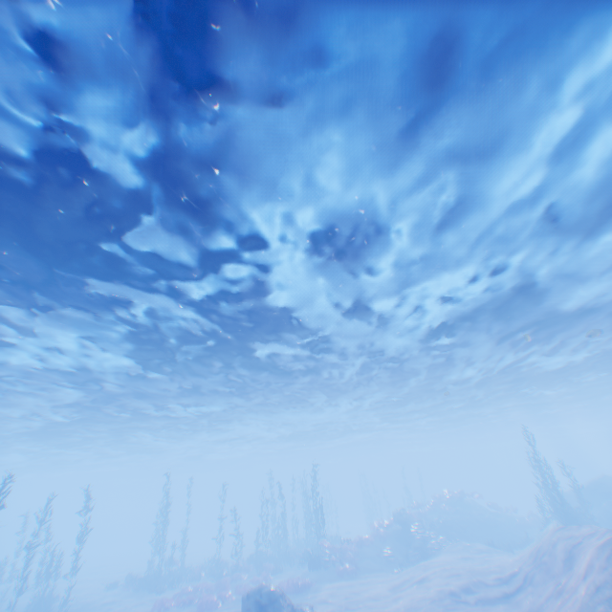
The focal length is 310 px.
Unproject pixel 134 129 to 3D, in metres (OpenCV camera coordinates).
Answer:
(-3.83, -3.93, 6.82)

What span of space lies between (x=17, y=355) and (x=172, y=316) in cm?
908

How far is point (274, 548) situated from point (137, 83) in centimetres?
4241

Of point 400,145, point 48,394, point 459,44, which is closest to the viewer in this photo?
point 459,44

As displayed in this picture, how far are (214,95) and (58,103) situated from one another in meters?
3.17

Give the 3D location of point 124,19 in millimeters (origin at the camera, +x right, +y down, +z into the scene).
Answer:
(-3132, -4950, 5289)

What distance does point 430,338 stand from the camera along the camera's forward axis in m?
18.1

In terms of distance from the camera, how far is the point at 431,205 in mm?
9414

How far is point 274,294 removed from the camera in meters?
12.8

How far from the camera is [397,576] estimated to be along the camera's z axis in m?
20.3

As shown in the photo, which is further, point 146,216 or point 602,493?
point 602,493

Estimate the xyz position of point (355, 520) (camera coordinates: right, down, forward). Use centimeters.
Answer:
(1047, 4565, 6506)

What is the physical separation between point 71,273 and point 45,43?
7162mm

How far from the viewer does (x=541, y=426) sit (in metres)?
58.7

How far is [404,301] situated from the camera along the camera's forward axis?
46.7 feet

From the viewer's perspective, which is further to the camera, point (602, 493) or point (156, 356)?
point (602, 493)

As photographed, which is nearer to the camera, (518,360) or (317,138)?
(317,138)

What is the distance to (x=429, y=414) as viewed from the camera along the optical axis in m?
38.3

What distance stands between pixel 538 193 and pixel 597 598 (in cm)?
1263

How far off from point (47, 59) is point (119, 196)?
3036mm

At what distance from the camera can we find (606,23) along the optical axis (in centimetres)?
591

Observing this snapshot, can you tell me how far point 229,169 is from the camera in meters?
7.84

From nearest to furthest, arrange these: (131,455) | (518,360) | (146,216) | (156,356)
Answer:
(146,216), (156,356), (518,360), (131,455)
